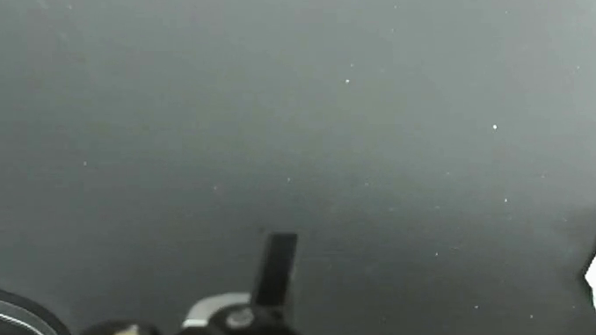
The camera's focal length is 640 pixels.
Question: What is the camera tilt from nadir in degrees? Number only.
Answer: 18

